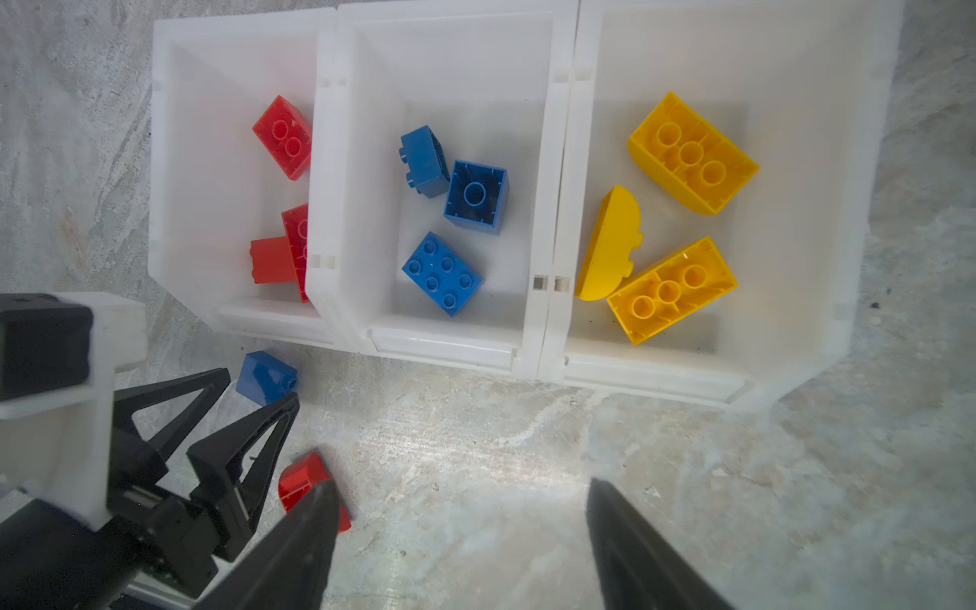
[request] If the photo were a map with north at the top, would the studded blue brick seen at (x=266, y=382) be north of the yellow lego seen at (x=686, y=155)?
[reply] no
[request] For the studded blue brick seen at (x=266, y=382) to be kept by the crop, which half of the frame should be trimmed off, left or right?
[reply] right
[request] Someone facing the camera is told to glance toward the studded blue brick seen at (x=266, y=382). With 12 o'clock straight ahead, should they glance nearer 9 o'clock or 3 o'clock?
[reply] 3 o'clock
